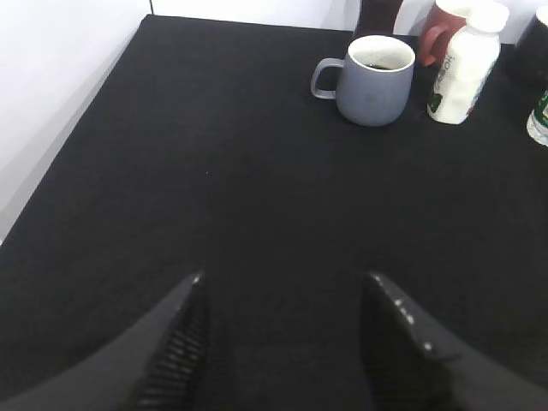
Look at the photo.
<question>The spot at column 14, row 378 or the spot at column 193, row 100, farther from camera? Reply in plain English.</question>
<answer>the spot at column 193, row 100</answer>
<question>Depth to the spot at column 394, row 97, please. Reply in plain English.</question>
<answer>Estimated at 50.6 cm.</answer>
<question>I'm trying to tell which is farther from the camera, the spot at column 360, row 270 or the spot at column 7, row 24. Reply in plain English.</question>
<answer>The spot at column 7, row 24.</answer>
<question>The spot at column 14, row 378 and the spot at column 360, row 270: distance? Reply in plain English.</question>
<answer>About 29.1 cm.</answer>
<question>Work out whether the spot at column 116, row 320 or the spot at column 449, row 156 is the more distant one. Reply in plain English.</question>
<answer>The spot at column 449, row 156, it's more distant.</answer>
